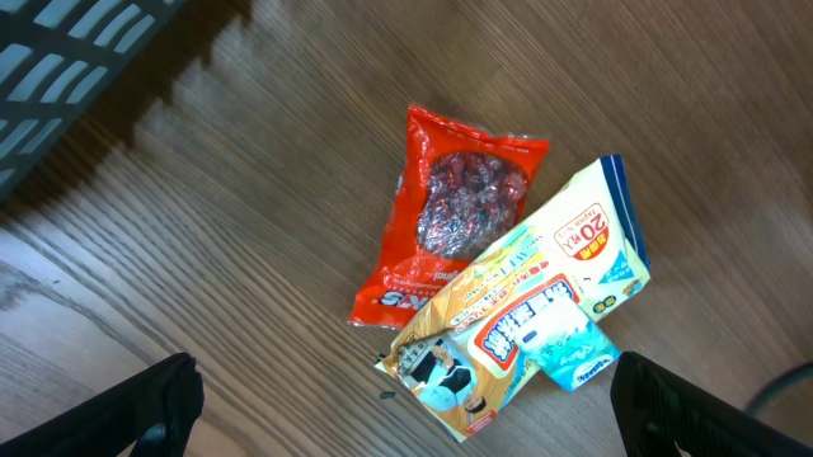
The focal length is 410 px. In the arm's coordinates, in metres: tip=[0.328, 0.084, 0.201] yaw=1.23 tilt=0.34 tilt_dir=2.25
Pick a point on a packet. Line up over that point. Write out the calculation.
Packet: pixel (554, 277)
Spot straight below the gripper: (352, 227)
Gap right in the picture ≈ 0.138 m
Gap up in the picture ≈ -0.030 m
Picture right, in the arm's axes = (cos(yaw), sin(yaw)) = (cos(1.23), sin(1.23)) = (0.334, 0.942)
Picture up, in the arm's axes = (-sin(yaw), cos(yaw)) = (-0.942, 0.334)
Move = gap right × picture right + gap up × picture up = 0.138 × (0.334, 0.942) + (-0.030) × (-0.942, 0.334) = (0.074, 0.120) m
Goal = tip + move = (0.328, 0.084) + (0.074, 0.120) = (0.402, 0.204) m
Length of the move = √(0.074² + 0.120²) = 0.141 m
Lined up already (within 0.02 m)? 0.141 ≥ 0.02, so no
